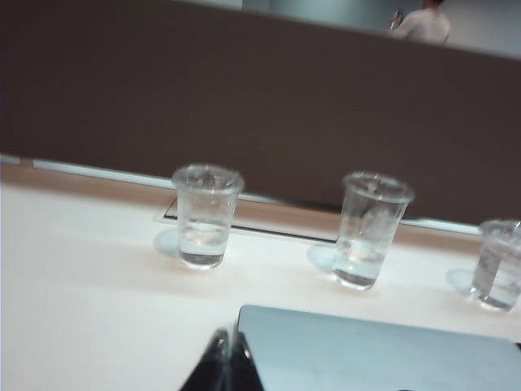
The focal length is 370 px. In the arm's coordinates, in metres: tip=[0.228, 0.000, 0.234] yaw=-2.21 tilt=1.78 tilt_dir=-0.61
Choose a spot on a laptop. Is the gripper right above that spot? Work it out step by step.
Laptop: at (303, 350)
Going straight down, the gripper lands: below the image
Offset right in the image ≈ 0.071 m
Offset up in the image ≈ 0.231 m
Image right, in the arm's axes = (cos(yaw), sin(yaw)) = (cos(-2.21), sin(-2.21)) = (-0.597, -0.803)
Image up, in the arm's axes = (-sin(yaw), cos(yaw)) = (0.803, -0.597)
Move = offset right × image right + offset up × image up = 0.071 × (-0.597, -0.803) + 0.231 × (0.803, -0.597) = (0.143, -0.195) m
New position = tip + move = (0.228, 0.000) + (0.143, -0.195) = (0.371, -0.195) m
Distance to move = √(0.143² + (-0.195)²) = 0.242 m
Lined up (within 0.02 m)? 0.242 ≥ 0.02, so no
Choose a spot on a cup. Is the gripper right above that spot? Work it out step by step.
Cup: at (208, 189)
Going straight down, the gripper lands: below the image
Offset right in the image ≈ -0.057 m
Offset up in the image ≈ 0.363 m
Image right, in the arm's axes = (cos(yaw), sin(yaw)) = (cos(-2.21), sin(-2.21)) = (-0.597, -0.803)
Image up, in the arm's axes = (-sin(yaw), cos(yaw)) = (0.803, -0.597)
Move = offset right × image right + offset up × image up = -0.057 × (-0.597, -0.803) + 0.363 × (0.803, -0.597) = (0.326, -0.171) m
New position = tip + move = (0.228, 0.000) + (0.326, -0.171) = (0.554, -0.171) m
Distance to move = √(0.326² + (-0.171)²) = 0.368 m
Lined up (within 0.02 m)? 0.368 ≥ 0.02, so no
